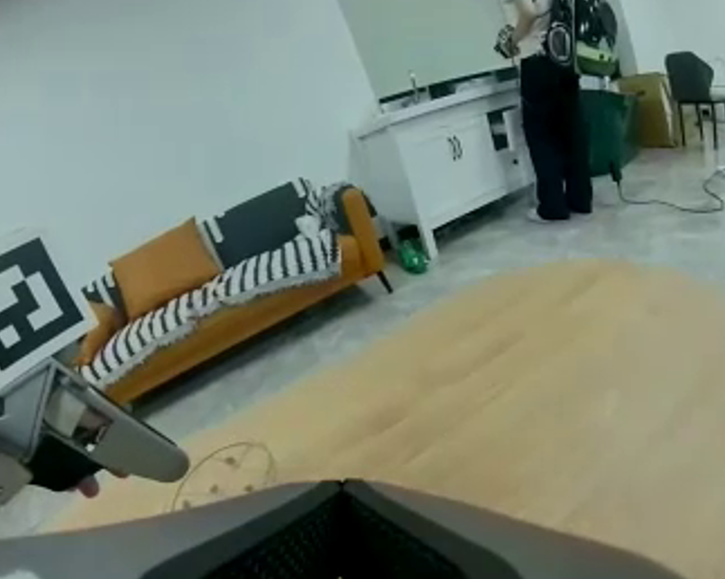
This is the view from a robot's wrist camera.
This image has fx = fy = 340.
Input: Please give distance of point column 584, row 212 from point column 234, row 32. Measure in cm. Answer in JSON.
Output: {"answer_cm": 220}
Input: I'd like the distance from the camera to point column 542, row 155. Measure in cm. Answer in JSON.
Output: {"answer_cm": 165}
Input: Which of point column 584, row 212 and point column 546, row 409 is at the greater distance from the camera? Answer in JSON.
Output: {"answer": "point column 584, row 212"}
